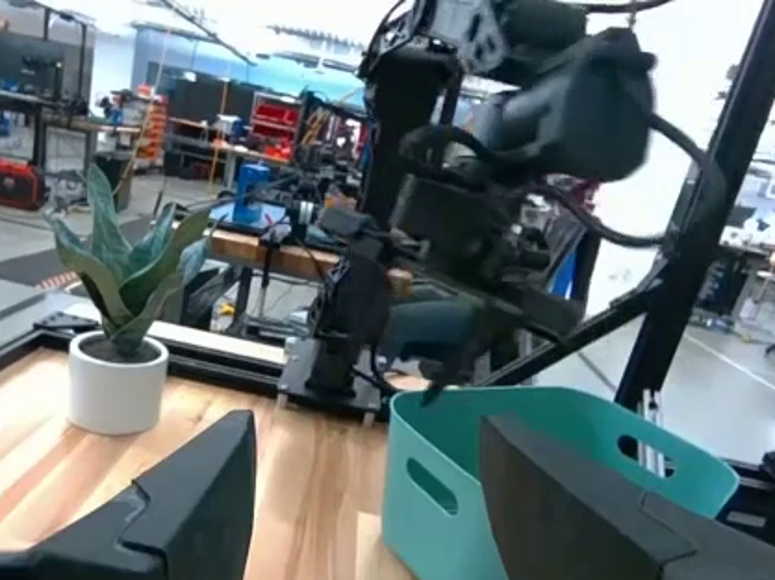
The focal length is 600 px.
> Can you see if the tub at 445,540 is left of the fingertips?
no
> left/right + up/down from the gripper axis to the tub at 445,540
right by 7.4 cm, down by 23.0 cm
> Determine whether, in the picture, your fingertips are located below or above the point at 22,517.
above
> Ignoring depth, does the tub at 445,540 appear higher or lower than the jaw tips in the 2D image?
lower
